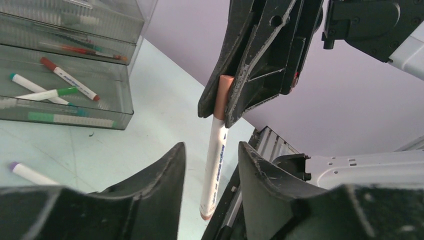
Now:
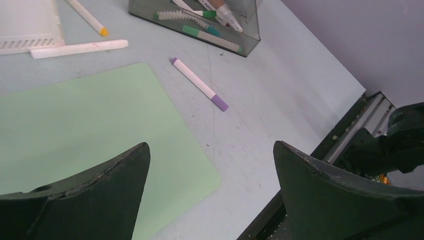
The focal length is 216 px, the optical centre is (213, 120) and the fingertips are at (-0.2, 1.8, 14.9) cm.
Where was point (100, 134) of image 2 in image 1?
out of view
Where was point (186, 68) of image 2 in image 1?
[31, 173]
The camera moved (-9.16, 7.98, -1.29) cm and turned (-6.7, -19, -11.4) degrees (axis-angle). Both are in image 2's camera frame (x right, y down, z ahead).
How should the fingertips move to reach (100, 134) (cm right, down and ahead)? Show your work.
In image 1: out of view, so can't triangulate
Depth by eye: about 25.9 cm
Right of the camera: about -13.7 cm
Down from the camera: about 1.7 cm
Offset = (right, down, depth) - fingertips = (-13.7, 1.7, 25.9) - (-0.2, 1.8, 14.9) = (-13.5, -0.1, 11.0) cm
Would the fingertips close on that exact spot? no
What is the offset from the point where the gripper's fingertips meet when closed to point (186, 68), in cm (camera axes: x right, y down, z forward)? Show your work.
In image 1: (31, 173)
Lens distortion: small
With the camera's turn undone = (31, 173) rotated by (6.7, 19, 11.4) degrees = (128, 116)
Disparity in x = 128 - 186 = -58 px
Pixels from centre = 128 - 213 = -85 px
Depth = (focal length * move right - pixels from centre * move ahead) / disparity = (216 * (-9.16) - (-85) * (-1.29)) / (-58) = (-1978.56 - 109.65) / (-58) = -2088.21 / (-58) = 36.0 cm
Right of the camera = (x - centre x) * depth / focal length = (186 - 213) * 36.0 / 216 = -4.5 cm
Down from the camera = (y - centre y) * depth / focal length = (68 - 120) * 36.0 / 216 = -8.7 cm
Offset = (right, down, depth) - fingertips = (-4.5, -8.7, 36.0) - (-0.2, 1.8, 14.9) = (-4.3, -10.5, 21.1) cm
Would the fingertips close on that exact spot? no
